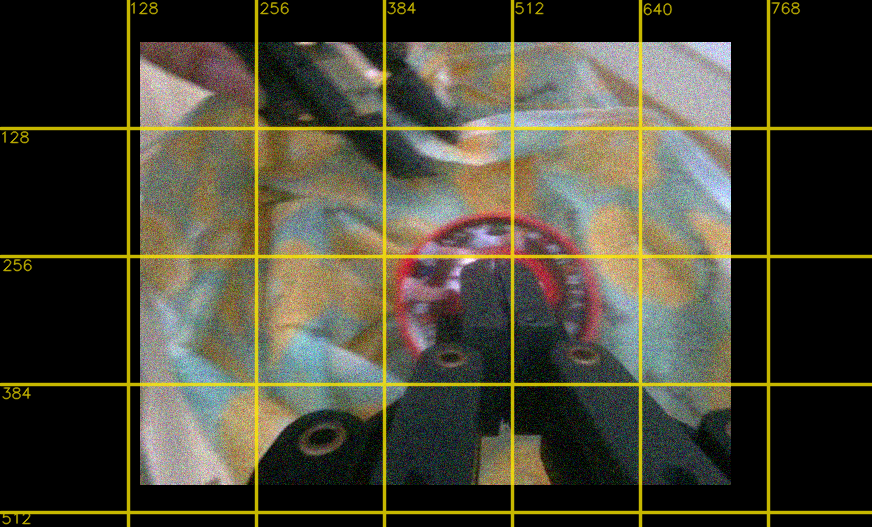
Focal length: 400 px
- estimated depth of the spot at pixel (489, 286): 0.087m
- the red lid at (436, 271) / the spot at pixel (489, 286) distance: 0.039m
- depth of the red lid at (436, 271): 0.125m
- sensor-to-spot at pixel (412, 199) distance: 0.199m
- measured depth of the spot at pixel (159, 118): 0.288m
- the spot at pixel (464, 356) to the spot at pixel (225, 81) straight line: 0.135m
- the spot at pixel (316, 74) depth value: 0.155m
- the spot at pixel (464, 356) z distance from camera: 0.068m
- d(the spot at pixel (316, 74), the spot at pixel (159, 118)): 0.199m
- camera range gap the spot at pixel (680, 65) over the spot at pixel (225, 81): 0.045m
